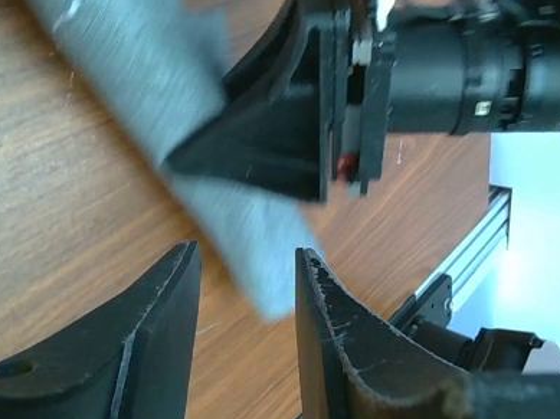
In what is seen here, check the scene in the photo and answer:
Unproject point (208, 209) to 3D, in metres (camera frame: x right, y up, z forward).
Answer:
(-0.038, 0.000, 0.296)

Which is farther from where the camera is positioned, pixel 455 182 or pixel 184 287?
pixel 455 182

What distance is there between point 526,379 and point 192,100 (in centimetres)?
23.3

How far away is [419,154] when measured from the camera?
55.6cm

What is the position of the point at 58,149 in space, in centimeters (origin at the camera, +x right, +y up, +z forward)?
(-10.5, 2.9, 26.3)

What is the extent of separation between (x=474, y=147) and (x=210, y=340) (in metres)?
0.428

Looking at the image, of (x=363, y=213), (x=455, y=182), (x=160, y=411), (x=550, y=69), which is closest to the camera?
(x=160, y=411)

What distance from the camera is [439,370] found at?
0.233 ft

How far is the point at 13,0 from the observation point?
23.0 centimetres

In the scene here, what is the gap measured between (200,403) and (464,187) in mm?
420

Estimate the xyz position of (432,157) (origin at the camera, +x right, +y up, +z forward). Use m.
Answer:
(0.158, 0.054, 0.581)

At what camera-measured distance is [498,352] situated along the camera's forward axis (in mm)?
526

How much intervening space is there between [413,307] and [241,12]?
0.400 metres

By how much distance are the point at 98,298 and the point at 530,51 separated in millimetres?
241

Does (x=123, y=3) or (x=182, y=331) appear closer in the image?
(x=182, y=331)

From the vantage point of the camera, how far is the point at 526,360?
19.86 inches

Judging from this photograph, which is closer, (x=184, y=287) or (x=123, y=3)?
(x=184, y=287)

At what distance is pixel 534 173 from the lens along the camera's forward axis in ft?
2.445

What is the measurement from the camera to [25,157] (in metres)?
0.251

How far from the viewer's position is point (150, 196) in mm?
312

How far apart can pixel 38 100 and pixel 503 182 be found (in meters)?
0.678

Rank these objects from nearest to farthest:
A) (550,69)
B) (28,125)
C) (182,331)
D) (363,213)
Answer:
(182,331) → (550,69) → (28,125) → (363,213)

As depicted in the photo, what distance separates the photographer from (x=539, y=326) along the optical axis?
2.790 ft
